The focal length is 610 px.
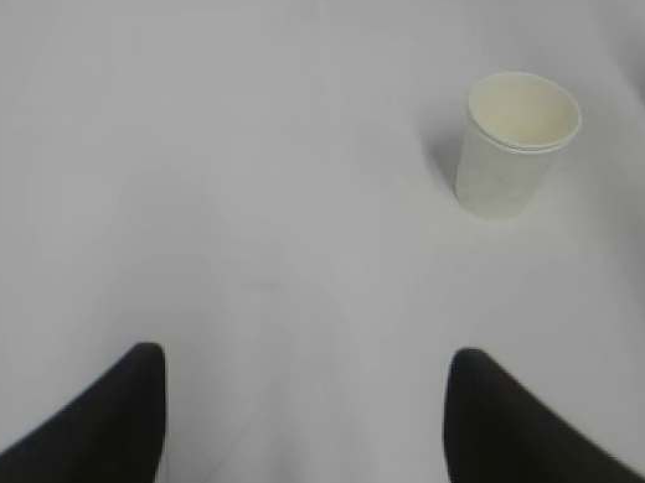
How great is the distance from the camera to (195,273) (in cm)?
41.9

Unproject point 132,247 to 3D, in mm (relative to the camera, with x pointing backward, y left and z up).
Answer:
(-430, 135, -4)

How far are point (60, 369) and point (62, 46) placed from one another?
0.340 m

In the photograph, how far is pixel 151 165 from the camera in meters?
0.479

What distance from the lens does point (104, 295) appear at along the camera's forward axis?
1.332ft

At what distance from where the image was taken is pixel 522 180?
41.0cm

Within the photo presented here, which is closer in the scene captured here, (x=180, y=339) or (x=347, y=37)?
(x=180, y=339)

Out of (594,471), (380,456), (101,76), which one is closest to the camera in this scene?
(594,471)

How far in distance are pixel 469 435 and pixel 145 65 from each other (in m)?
0.526

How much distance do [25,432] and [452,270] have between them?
0.285 meters

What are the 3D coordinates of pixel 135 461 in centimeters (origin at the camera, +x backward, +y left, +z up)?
(-10.1, 3.1, -3.6)

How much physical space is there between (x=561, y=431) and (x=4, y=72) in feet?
1.924

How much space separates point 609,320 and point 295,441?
21.7 cm

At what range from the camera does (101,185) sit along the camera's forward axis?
0.465m

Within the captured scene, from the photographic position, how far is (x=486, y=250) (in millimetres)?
437

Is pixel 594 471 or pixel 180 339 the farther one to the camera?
pixel 180 339

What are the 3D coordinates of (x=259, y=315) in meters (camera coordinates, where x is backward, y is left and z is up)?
(-0.401, 0.041, -0.048)

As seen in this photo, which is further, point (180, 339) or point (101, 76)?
point (101, 76)

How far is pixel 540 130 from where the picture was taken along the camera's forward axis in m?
0.418

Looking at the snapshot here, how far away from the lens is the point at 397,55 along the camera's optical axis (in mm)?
573

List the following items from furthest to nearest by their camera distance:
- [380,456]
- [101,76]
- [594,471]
[101,76] → [380,456] → [594,471]

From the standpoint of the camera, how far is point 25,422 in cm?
35.4

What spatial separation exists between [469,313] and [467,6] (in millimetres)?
365
